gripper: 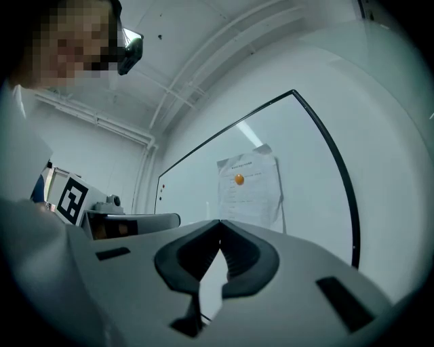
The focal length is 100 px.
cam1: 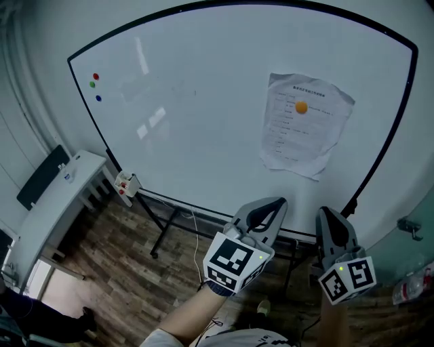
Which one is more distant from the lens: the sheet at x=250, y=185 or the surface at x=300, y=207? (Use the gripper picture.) The sheet at x=250, y=185 is more distant.
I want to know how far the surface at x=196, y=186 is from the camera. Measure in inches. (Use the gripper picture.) About 19.0 inches from the camera.
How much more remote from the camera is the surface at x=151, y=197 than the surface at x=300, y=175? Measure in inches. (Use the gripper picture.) Close to 71.5 inches.
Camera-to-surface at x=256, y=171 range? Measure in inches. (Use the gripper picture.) Looks like 11.7 inches.
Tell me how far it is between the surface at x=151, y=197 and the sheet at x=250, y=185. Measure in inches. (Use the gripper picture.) Looks like 95.5 inches.
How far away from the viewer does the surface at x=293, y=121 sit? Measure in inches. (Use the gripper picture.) Close to 9.8 inches.
